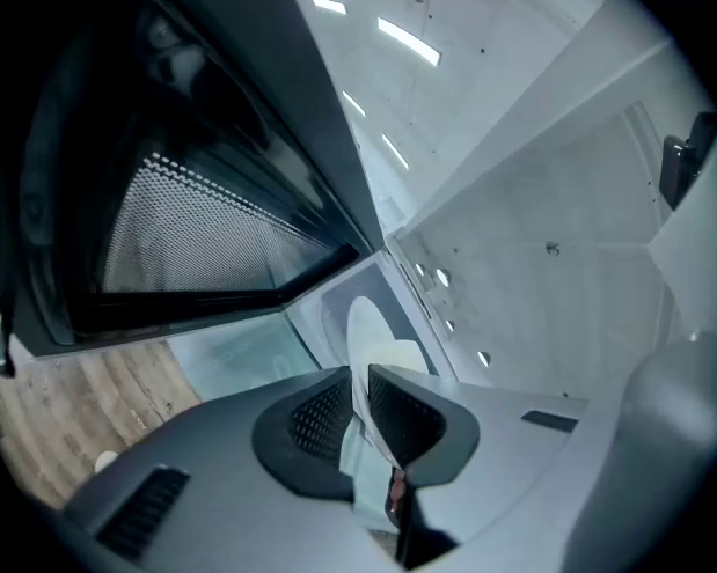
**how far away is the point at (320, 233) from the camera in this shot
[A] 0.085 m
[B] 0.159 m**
[B]

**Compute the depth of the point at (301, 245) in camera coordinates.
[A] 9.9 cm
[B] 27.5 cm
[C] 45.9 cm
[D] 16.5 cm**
[D]

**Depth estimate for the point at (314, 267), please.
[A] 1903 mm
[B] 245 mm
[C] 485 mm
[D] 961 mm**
[B]

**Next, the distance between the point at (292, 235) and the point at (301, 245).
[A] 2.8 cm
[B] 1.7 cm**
[A]

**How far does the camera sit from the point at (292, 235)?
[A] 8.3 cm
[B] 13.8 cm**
[B]

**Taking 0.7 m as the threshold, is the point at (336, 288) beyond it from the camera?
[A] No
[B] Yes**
[A]

